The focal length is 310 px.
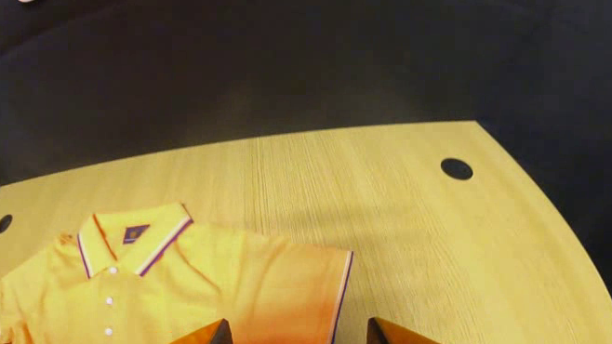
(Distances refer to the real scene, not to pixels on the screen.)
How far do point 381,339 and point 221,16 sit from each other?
404 mm

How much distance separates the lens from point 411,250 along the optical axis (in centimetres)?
31.6

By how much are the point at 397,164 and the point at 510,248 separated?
21.9 centimetres

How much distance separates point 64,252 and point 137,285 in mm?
154

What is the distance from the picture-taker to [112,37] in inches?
12.08

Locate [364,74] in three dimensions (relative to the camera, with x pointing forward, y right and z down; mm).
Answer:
(436, 90, -172)

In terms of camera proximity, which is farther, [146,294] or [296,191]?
[296,191]

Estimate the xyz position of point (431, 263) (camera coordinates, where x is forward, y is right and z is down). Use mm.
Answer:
(299, 142, 113)

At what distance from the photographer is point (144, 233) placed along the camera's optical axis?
33.1 cm

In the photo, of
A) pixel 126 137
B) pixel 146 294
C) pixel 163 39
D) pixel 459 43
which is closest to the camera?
pixel 146 294

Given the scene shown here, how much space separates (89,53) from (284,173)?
1.189 feet

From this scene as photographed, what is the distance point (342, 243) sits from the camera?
33.1 centimetres

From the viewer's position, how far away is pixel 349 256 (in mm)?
315

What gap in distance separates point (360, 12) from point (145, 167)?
1.443 feet

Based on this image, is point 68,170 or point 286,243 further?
point 68,170

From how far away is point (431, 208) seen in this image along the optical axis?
367 mm

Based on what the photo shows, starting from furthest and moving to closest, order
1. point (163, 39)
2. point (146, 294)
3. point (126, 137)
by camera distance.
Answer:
1. point (126, 137)
2. point (163, 39)
3. point (146, 294)

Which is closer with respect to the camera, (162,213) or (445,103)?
(162,213)

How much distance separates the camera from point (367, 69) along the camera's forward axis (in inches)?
16.83

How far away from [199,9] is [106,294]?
0.41m

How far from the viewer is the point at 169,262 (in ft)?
0.98

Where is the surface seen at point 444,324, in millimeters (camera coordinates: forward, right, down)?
(237, 140, 167)

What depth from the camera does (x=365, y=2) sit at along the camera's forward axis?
0.33 metres
